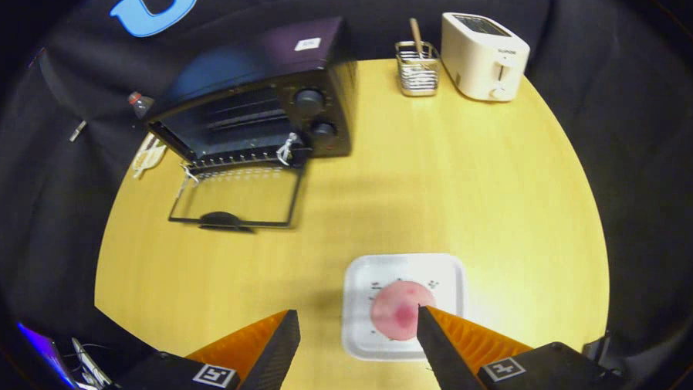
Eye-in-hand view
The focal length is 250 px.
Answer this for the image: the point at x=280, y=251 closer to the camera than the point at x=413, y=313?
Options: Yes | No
No
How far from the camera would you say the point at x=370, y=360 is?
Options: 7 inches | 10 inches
10 inches
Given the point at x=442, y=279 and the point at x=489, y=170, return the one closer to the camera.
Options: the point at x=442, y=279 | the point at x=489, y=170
the point at x=442, y=279
